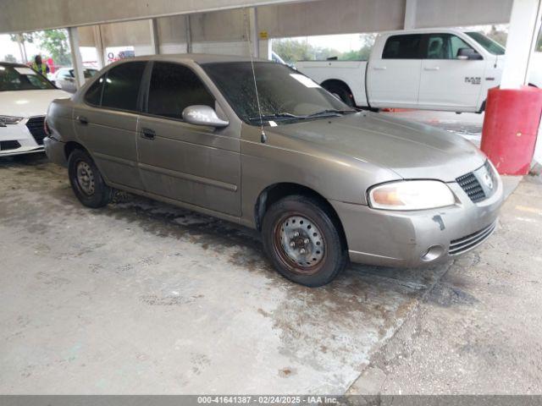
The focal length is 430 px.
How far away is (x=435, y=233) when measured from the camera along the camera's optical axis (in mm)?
2652

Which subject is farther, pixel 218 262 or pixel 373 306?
pixel 218 262

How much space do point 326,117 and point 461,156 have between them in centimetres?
112

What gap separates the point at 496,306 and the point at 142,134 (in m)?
3.18

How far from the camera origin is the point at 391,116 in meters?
4.05

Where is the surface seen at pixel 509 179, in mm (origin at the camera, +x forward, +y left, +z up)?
(5516, -3032, 296)

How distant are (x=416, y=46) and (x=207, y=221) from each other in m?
6.66

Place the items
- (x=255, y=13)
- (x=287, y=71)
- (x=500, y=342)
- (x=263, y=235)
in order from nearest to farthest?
(x=500, y=342)
(x=263, y=235)
(x=287, y=71)
(x=255, y=13)

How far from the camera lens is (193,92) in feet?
11.9

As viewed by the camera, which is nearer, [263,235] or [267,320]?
[267,320]

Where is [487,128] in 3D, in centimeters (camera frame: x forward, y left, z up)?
(555, -277, 96)

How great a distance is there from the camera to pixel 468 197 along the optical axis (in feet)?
9.32

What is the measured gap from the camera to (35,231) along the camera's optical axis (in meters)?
4.29

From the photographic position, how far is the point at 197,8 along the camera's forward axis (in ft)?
26.4

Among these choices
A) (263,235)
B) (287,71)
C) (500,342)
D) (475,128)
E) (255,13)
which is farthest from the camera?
(255,13)

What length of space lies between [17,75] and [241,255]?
20.3 ft

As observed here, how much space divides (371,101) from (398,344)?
25.8 feet

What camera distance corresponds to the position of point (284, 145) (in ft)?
10.0

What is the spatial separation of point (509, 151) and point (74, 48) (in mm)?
10706

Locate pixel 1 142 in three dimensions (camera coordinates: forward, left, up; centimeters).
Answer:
(633, 394, 88)

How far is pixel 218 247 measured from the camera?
3895 millimetres

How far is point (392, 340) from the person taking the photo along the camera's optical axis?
2621 mm

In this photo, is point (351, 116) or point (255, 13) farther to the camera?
point (255, 13)
